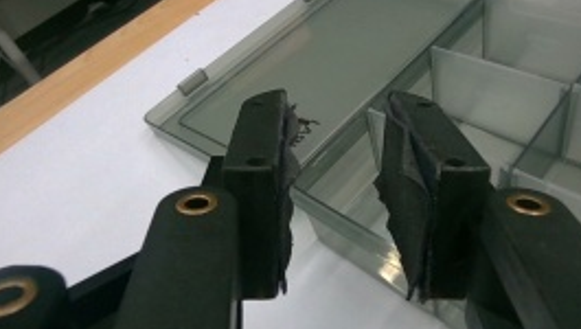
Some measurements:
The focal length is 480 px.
### From where the camera stands, is point x=415, y=305 or the lid at x=356, y=29 closer?
point x=415, y=305

### Judge whether point x=14, y=240 lies more than 200 mm away from the camera. Reply YES or NO.
YES.

### Is point x=101, y=167 more than 400 mm from where the picture was taken? Reply YES or NO.
NO.

### How far off is point x=338, y=246 from whoever took this picture, in mm?
200

